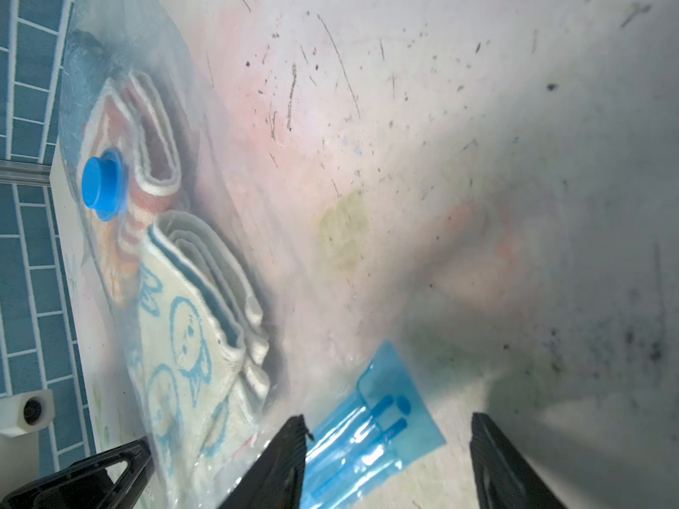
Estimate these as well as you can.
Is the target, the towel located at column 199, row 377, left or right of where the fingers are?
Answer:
Left.
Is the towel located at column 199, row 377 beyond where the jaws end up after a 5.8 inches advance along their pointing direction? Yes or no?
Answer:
No.
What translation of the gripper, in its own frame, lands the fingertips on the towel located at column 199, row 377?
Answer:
Left: 4.3 inches; down: 1.7 inches; forward: 2.4 inches.
